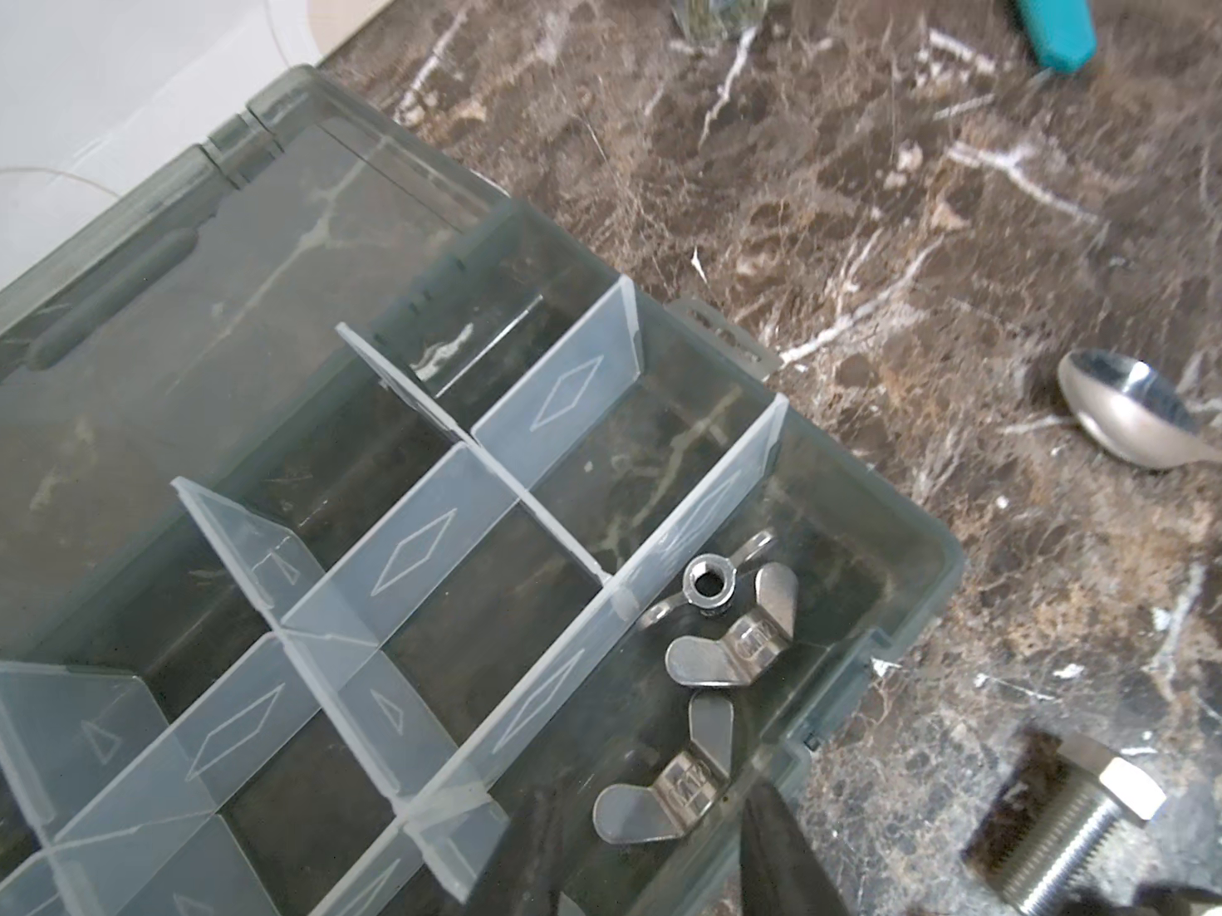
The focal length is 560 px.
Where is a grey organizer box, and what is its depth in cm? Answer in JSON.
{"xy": [549, 399], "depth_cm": 19.2}
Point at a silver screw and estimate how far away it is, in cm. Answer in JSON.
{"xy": [1108, 791], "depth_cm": 15.5}
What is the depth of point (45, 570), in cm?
23.7
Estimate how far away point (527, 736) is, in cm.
18.0
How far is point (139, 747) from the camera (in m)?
0.19
